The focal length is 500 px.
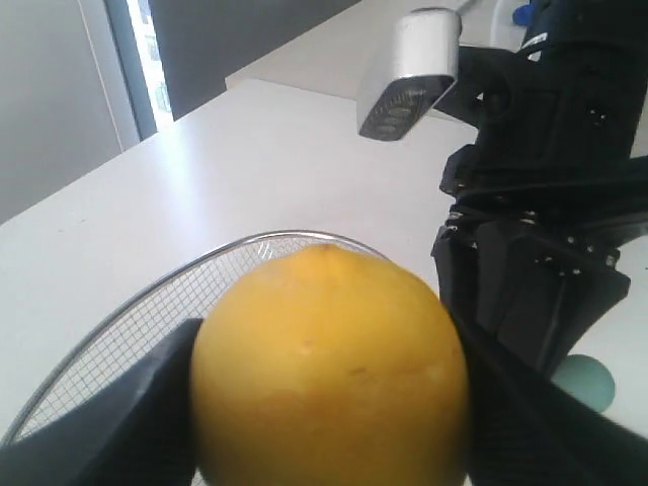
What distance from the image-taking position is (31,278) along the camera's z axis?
1.656 feet

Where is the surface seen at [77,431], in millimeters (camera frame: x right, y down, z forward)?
(-35, 30, 71)

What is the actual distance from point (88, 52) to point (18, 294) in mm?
504

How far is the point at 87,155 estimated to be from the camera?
2.922 feet

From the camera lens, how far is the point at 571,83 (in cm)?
19.6

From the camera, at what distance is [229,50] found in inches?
41.47

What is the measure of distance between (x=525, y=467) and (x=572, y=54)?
0.18 metres

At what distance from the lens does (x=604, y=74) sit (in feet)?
0.64

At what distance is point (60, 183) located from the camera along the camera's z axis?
2.826 ft

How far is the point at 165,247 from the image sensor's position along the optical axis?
0.53 meters

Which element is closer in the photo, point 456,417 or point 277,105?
point 456,417

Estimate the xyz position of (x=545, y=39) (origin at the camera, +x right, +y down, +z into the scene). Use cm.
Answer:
(9.2, -7.5, 20.9)

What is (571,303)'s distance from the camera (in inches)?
6.95

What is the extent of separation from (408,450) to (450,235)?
0.505ft

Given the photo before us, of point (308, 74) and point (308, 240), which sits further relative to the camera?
point (308, 74)

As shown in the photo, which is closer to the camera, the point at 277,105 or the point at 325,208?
the point at 325,208

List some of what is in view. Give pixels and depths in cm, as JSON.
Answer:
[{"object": "lemon", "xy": [329, 370], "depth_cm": 8.2}]

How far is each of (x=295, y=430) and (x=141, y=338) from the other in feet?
1.02
